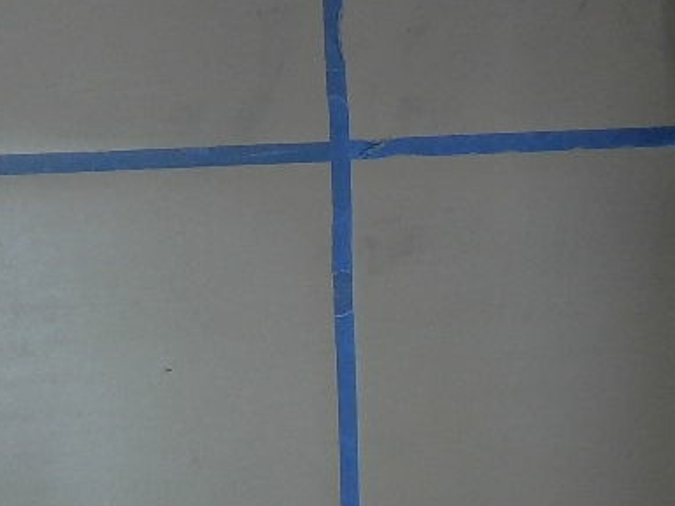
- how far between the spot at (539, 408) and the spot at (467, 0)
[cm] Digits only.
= 21.4
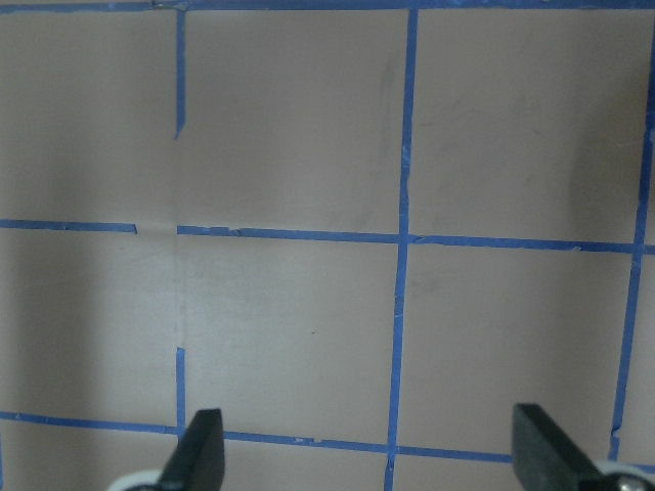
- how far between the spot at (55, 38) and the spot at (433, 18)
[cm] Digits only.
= 40.5
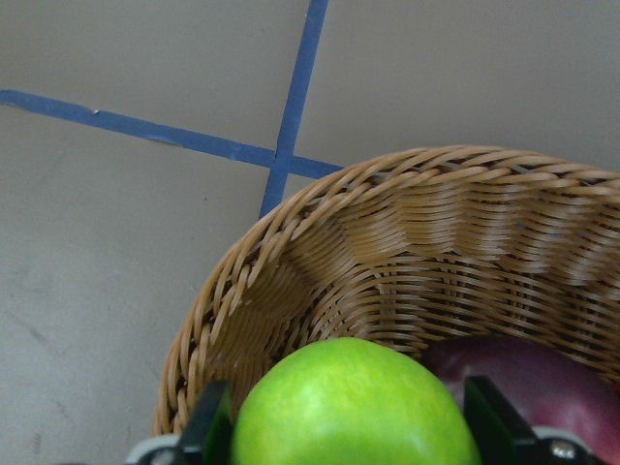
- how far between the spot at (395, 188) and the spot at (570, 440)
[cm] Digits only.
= 10.2
